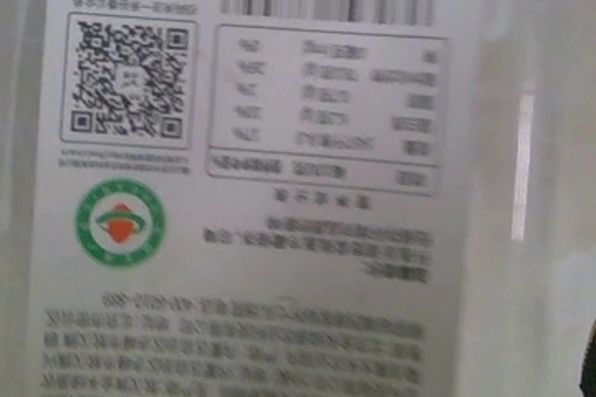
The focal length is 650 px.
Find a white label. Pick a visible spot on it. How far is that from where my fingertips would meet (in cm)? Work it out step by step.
Where the fingertips would meet: pixel (262, 340), depth ≈ 9.4 cm
White label: pixel (255, 159), depth ≈ 9.1 cm
Forward = object depth - fingertip depth = 9.1 - 9.4 = -0.3 cm
Right of the fingertips ≈ -0.1 cm
Down from the fingertips ≈ -2.6 cm
Distance = √(forward² + right² + down²) = √((-0.3)² + (-0.1)² + (-2.6)²) = 2.6 cm
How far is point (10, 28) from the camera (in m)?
0.15
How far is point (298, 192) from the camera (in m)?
0.09
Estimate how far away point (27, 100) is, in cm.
14.6
